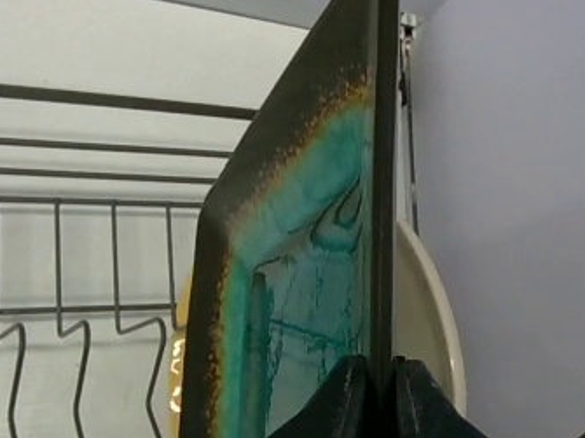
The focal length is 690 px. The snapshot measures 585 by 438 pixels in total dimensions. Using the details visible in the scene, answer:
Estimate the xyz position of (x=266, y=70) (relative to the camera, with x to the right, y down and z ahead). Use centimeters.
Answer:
(-1.7, -10.1, 48.9)

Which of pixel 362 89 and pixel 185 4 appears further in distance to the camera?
pixel 185 4

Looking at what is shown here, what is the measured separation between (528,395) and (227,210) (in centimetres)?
24.8

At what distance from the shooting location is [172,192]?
0.44 m

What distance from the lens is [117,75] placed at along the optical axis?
452 mm

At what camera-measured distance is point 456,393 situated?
24.3 centimetres

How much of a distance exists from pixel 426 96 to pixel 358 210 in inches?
16.36

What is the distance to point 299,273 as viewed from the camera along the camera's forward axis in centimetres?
17.9

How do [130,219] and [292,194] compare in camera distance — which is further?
[130,219]

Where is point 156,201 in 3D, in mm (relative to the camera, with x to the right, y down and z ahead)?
(-81, -10, 433)

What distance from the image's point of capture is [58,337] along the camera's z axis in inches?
15.58

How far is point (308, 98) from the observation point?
6.96 inches

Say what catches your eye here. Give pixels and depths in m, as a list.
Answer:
- cream plate (432, 327): 0.255 m

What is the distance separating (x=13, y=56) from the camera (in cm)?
43.6

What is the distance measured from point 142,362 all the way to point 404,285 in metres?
0.20

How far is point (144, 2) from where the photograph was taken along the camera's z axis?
474mm

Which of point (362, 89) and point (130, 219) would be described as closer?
point (362, 89)

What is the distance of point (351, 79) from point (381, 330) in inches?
2.23
